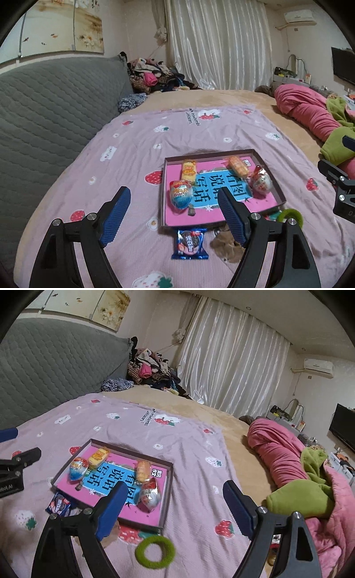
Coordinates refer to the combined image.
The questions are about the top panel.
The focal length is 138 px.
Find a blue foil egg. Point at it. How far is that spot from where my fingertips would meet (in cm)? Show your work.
Where the fingertips would meet: at (175, 187), depth ≈ 13.1 cm
Blue foil egg: at (181, 195), depth ≈ 29.3 cm
Forward = object depth - fingertip depth = 29.3 - 13.1 = 16.2 cm
Right of the fingertips ≈ 1.3 cm
Down from the fingertips ≈ 6.2 cm
Total distance = √(forward² + right² + down²) = √(16.2² + 1.3² + 6.2²) = 17.4 cm
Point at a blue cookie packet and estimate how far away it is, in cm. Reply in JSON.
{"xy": [191, 245], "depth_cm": 21.8}
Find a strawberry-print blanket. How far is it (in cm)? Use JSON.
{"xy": [133, 142], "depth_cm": 57.4}
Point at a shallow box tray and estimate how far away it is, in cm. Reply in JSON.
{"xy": [208, 155], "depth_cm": 43.3}
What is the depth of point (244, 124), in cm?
60.6
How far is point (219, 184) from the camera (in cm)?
35.3
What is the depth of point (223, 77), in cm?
221.2
